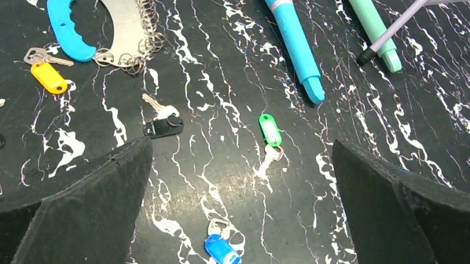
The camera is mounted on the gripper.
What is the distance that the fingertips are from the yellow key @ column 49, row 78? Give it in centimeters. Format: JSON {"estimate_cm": 31.8}
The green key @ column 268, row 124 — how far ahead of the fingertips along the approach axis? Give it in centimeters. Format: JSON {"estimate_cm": 16.9}
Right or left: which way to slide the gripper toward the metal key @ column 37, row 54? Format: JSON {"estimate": "left"}
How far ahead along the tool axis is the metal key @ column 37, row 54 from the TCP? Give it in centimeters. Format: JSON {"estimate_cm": 20.6}
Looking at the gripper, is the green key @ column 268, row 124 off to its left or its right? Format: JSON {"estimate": "right"}
